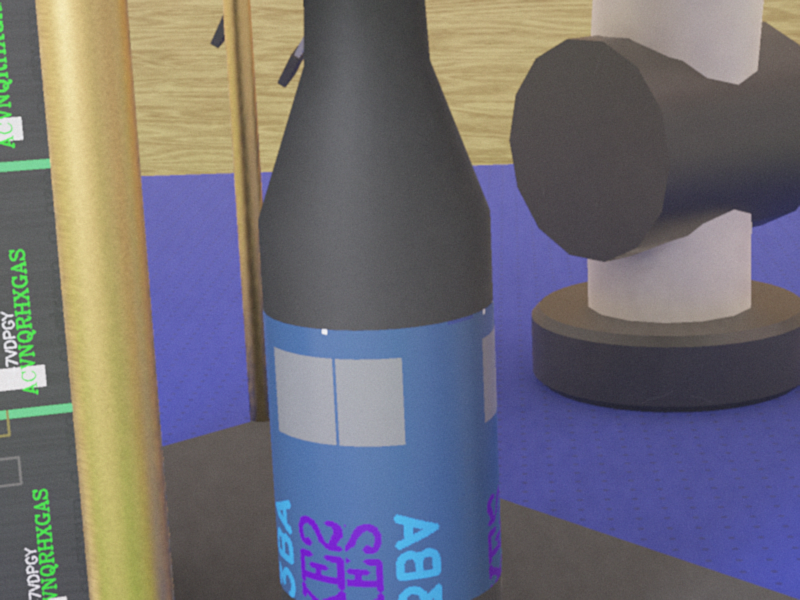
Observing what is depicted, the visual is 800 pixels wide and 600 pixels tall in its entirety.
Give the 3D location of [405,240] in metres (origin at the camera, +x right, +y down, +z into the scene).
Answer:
(0.001, -0.014, 0.413)

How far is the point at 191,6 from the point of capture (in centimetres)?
357.8

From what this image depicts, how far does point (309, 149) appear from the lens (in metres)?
0.42

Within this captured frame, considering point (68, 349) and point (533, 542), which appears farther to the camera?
point (533, 542)

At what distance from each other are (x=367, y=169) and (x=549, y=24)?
9.553ft

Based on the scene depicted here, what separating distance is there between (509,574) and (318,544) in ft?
0.46

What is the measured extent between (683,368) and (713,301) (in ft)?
0.14

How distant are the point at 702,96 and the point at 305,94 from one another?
34.6 cm

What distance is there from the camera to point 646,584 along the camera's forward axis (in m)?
0.55

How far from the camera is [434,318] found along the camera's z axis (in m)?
0.42

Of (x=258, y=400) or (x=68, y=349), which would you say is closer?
(x=68, y=349)

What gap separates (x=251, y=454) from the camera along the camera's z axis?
0.69m

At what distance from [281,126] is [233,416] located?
2.81m

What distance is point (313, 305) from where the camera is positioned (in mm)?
420

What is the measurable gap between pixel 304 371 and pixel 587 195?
35.5 cm

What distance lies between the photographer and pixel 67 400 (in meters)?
0.41

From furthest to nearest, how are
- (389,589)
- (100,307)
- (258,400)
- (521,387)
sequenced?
(521,387) > (258,400) > (389,589) > (100,307)

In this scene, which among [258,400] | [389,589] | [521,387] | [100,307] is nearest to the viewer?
[100,307]

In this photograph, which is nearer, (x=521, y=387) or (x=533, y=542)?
(x=533, y=542)

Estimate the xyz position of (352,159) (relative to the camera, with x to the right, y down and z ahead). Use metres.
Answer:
(-0.012, -0.034, 0.414)

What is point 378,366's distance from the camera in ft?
1.38

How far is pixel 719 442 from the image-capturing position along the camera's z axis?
2.335 ft

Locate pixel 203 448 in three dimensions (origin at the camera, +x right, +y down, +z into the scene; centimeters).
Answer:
(-8.1, 6.1, 70.2)
